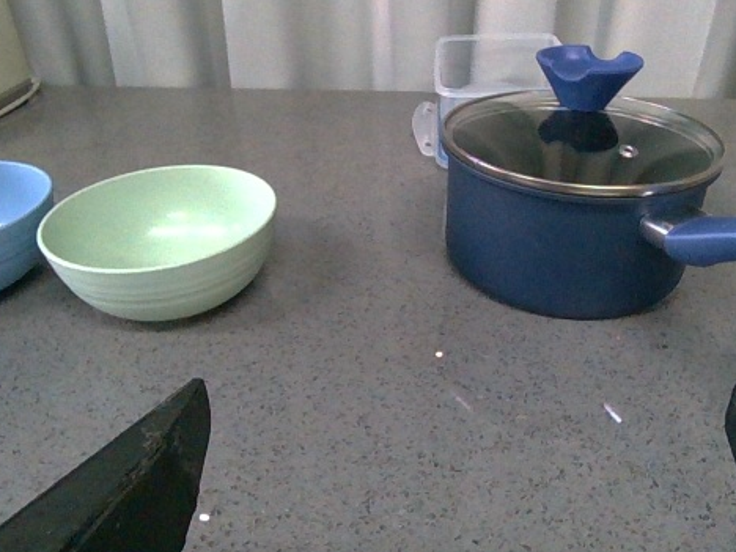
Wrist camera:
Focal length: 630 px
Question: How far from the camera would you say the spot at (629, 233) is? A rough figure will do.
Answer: 0.33 meters

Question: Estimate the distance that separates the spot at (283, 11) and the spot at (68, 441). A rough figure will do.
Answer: 0.58 meters

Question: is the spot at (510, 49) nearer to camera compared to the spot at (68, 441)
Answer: No

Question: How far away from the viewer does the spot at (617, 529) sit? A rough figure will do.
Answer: 0.25 meters

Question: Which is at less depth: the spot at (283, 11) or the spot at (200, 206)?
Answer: The spot at (200, 206)

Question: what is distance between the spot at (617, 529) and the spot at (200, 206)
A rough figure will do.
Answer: 0.33 meters

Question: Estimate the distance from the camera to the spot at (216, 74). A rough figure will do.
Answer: 0.83 meters

